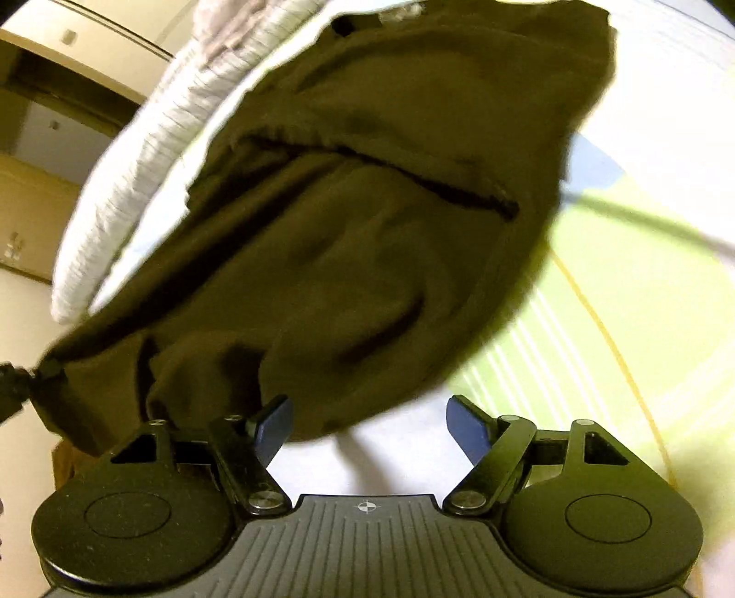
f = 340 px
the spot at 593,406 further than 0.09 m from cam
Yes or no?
yes
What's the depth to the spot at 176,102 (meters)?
0.479 m
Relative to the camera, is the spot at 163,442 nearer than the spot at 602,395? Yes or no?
yes
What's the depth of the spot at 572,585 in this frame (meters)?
0.033 m
